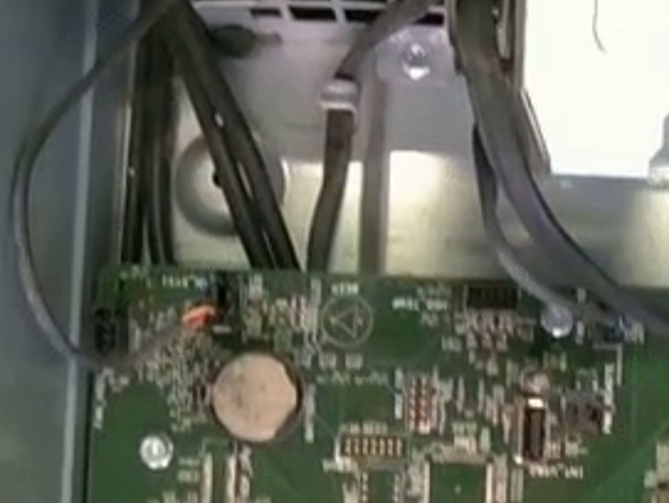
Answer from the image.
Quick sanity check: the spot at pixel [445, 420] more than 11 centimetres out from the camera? yes
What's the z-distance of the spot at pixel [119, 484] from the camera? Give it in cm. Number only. 23.6
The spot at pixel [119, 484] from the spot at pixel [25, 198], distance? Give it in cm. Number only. 7.4
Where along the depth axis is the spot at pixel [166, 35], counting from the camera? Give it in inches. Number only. 10.0
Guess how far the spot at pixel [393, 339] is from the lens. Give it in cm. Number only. 23.4
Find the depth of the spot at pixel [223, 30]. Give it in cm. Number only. 25.8
